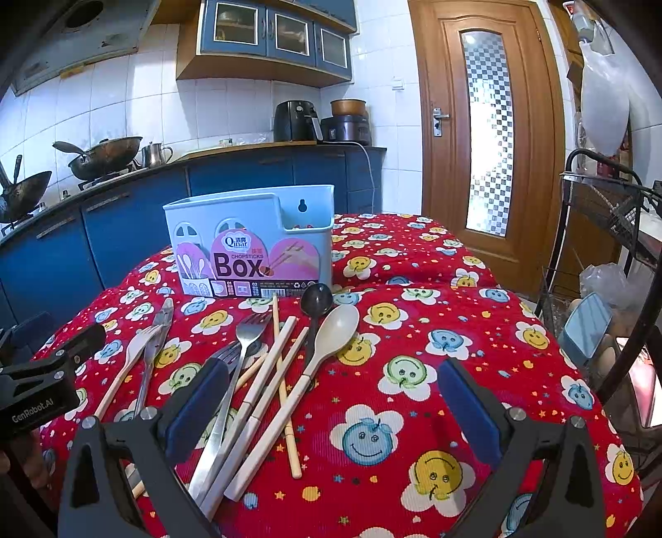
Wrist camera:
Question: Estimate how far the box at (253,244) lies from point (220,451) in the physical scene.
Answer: Roughly 0.184 m in a straight line.

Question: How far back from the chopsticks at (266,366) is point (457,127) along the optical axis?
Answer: It's 0.930 m farther away.

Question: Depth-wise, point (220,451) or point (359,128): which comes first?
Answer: Point (220,451).

